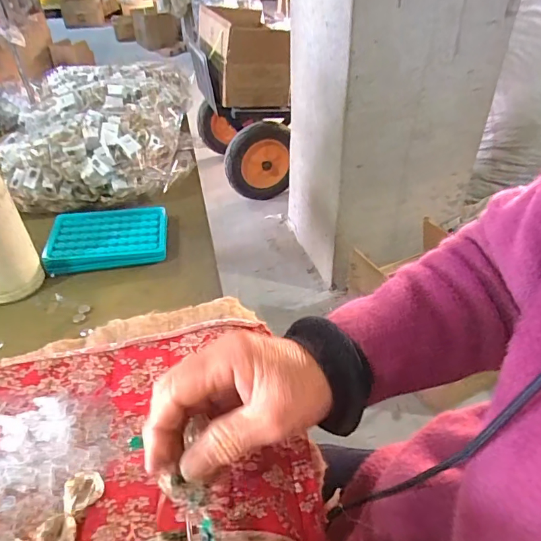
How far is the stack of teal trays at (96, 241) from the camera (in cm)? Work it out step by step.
Edge pixels: (43, 247), (167, 233)
Actual size ≈ 14.8 cm
Apparent size = √((167 − 43)² + (247 − 233)²) = 125 px
Focal length ≈ 440 px
Distance = focal length × actual size ÷ apparent size = 440 × 14.8 ÷ 125 = 52.1 cm
